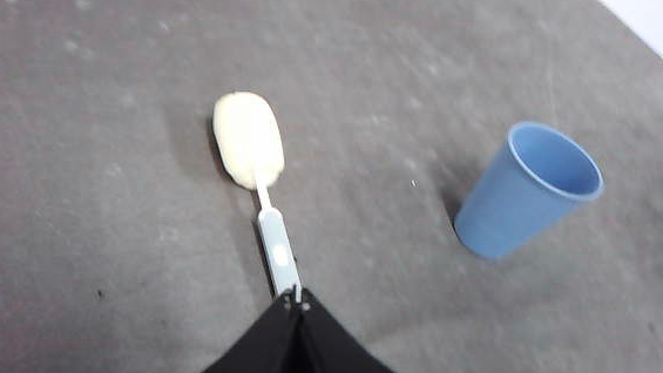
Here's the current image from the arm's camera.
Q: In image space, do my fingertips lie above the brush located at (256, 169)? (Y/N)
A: N
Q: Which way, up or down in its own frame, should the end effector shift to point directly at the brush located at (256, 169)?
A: down
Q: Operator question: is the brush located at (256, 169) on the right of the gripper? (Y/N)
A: N
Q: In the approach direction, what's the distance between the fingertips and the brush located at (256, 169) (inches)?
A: 12
